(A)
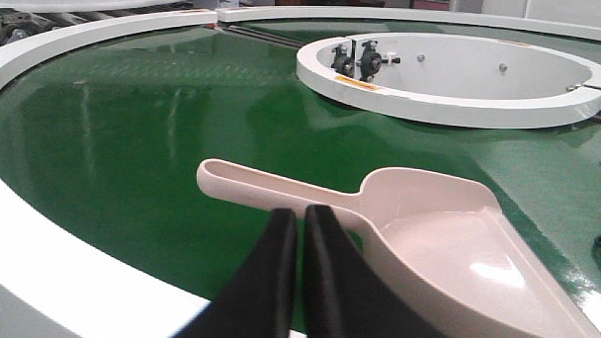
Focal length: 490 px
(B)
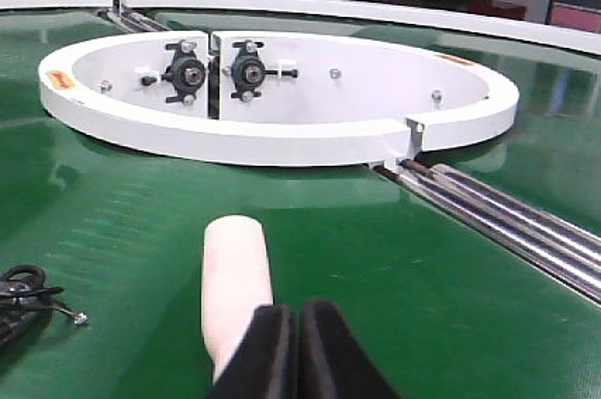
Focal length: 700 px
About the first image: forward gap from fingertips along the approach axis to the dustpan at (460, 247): 25 cm
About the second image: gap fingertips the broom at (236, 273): 28 cm
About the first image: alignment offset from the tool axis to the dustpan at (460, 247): right 14 cm and down 19 cm
